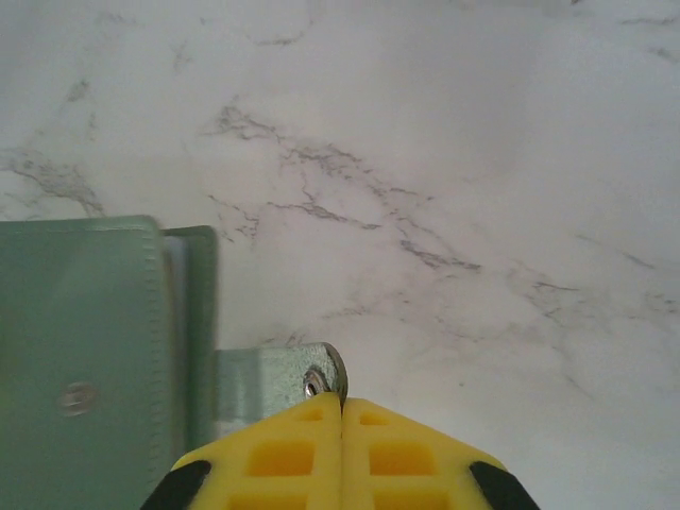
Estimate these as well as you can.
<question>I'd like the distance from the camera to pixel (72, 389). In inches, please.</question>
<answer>Around 5.0in.</answer>
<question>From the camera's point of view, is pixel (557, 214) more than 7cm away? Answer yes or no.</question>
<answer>Yes.</answer>
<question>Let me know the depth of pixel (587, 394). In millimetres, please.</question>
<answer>Around 137mm.</answer>
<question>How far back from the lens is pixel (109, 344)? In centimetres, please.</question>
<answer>Around 13.0cm.</answer>
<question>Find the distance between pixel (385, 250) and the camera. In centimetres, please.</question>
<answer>Around 15.8cm.</answer>
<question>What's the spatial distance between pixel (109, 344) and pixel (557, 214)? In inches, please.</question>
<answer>Around 6.1in.</answer>
